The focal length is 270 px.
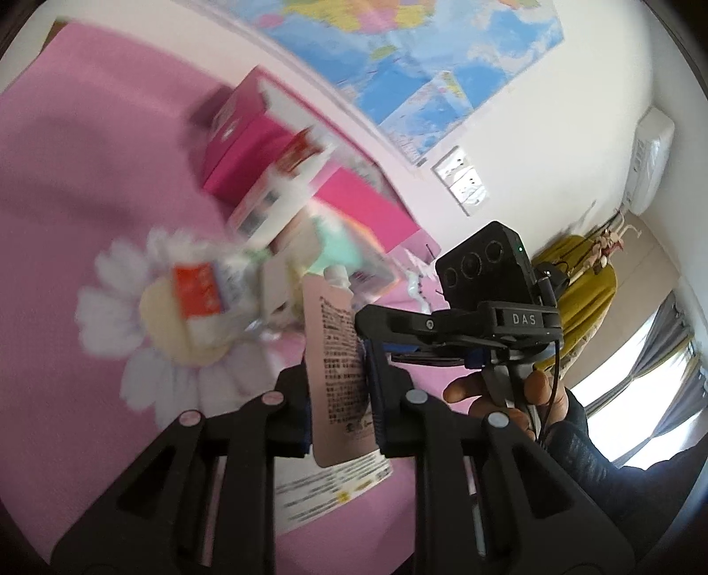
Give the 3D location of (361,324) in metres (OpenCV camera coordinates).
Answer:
(0.009, 0.022, 0.128)

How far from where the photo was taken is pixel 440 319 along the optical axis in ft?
0.433

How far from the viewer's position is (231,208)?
0.232m

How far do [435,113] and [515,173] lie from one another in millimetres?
375

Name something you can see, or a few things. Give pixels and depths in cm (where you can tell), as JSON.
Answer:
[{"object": "printed sheet", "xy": [336, 487], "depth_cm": 12.1}, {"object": "soft pink pouch", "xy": [336, 345], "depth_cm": 10.9}, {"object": "daisy-print pink cloth", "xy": [67, 199]}]

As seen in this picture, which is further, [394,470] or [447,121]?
[447,121]

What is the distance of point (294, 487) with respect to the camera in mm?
107

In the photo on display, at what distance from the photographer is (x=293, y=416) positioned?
0.241 feet

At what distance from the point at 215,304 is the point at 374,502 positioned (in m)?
0.166

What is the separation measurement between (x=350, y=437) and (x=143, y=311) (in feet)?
0.395

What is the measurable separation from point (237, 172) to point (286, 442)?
8.33 inches

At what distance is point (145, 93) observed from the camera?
0.727ft

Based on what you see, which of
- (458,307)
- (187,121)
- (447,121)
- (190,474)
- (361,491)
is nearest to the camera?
(190,474)

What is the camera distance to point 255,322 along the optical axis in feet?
0.546

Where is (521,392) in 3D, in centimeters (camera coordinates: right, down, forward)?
(12.1, 7.8, 14.3)

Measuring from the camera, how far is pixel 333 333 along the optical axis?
4.38 inches

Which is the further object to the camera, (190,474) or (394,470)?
(394,470)

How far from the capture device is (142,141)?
183 millimetres
